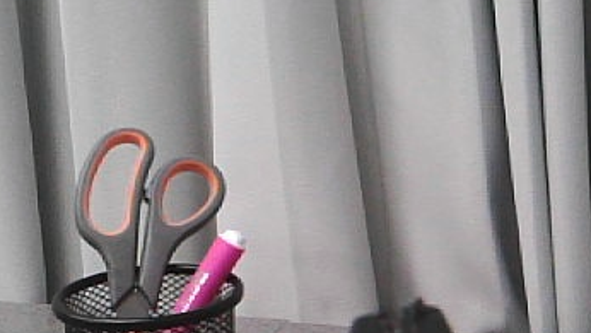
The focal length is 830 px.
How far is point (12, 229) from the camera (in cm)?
69.6
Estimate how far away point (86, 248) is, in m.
0.71
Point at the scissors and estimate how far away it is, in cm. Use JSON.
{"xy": [134, 284], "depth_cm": 44.6}
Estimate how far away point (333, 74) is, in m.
0.63
